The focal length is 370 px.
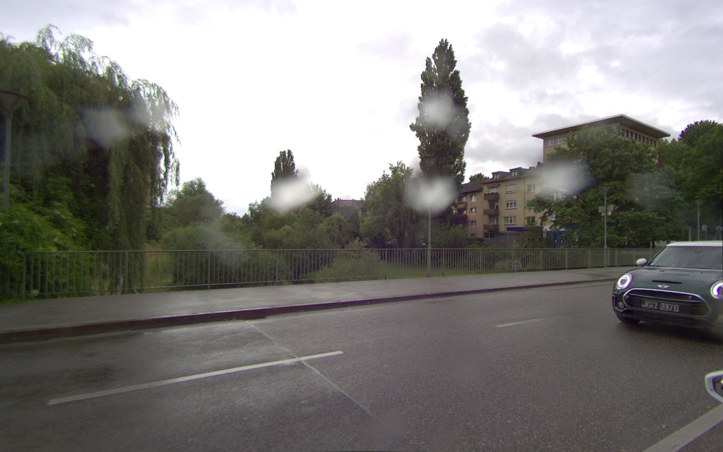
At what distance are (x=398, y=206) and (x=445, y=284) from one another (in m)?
51.3

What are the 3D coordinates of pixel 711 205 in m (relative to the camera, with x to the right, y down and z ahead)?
(43.93, -2.79, 46.97)

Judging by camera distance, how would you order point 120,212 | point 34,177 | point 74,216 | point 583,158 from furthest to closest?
1. point 583,158
2. point 120,212
3. point 74,216
4. point 34,177

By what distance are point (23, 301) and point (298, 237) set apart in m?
50.5

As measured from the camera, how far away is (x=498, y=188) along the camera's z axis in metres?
71.7

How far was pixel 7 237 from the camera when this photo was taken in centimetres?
776

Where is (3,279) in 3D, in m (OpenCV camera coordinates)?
(-7.85, 1.07, 8.06)

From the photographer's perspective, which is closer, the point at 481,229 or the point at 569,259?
the point at 569,259

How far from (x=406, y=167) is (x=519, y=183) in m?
20.7

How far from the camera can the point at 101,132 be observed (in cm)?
1219

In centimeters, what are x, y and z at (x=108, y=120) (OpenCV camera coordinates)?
(-859, -350, 1245)

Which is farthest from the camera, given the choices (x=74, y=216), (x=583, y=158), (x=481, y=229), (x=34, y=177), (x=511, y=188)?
(x=481, y=229)

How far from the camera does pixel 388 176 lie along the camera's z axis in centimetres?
6978

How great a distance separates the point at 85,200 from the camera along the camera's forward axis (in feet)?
40.7

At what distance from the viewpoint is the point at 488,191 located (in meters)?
72.2

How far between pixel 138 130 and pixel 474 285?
39.8ft

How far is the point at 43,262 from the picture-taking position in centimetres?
864

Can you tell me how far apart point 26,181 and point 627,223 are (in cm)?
4407

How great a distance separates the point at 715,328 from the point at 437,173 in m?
60.5

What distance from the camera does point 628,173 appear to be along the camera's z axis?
125 feet

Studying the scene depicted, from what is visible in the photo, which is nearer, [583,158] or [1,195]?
[1,195]

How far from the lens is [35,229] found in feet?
27.6
